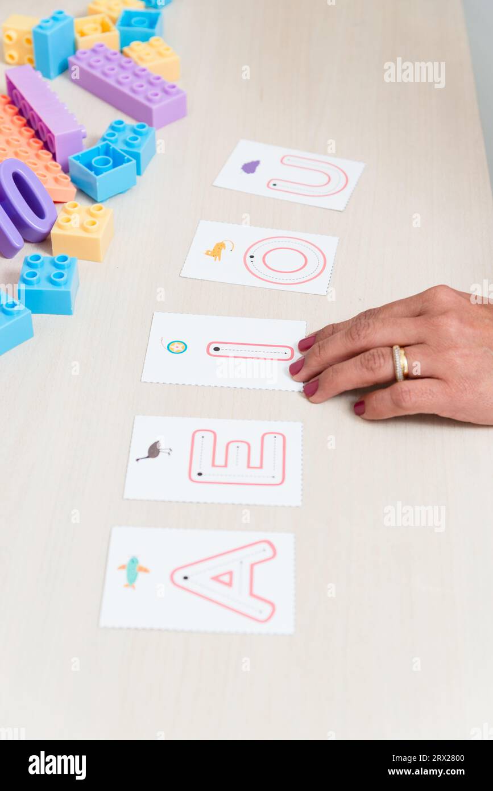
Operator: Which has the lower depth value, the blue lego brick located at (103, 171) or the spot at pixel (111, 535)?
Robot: the spot at pixel (111, 535)
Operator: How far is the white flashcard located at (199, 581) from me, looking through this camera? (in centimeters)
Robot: 53.6 centimetres
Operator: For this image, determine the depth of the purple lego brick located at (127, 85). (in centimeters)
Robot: 75.4 centimetres
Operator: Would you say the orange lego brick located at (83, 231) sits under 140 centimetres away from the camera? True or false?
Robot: true
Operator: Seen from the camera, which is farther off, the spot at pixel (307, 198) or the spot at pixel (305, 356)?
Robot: the spot at pixel (307, 198)
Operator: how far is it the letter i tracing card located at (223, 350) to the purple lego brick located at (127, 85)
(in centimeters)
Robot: 22.7 centimetres
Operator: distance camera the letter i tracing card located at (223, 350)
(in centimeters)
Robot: 62.1 centimetres
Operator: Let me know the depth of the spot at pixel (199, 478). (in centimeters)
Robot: 56.8 centimetres
